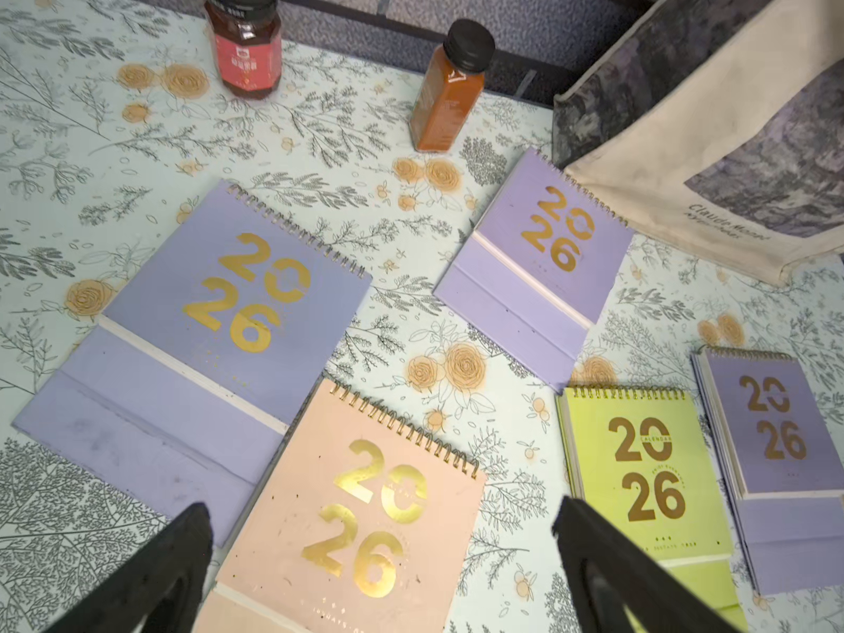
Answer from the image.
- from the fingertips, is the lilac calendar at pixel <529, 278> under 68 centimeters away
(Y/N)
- Y
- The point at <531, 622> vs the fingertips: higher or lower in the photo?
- lower
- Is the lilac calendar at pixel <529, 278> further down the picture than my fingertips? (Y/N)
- N
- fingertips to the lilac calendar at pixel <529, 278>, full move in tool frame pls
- right: 15.0 centimeters; down: 4.4 centimeters; forward: 27.4 centimeters
